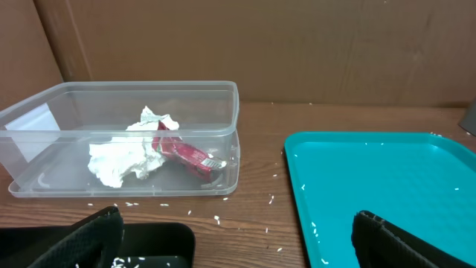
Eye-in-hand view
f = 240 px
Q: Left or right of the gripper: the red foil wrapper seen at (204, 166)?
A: left
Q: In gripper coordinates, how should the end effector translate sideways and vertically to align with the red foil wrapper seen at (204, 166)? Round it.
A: left by 0.05 m, then down by 0.10 m
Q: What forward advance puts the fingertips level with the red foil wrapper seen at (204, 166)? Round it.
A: 0.19 m
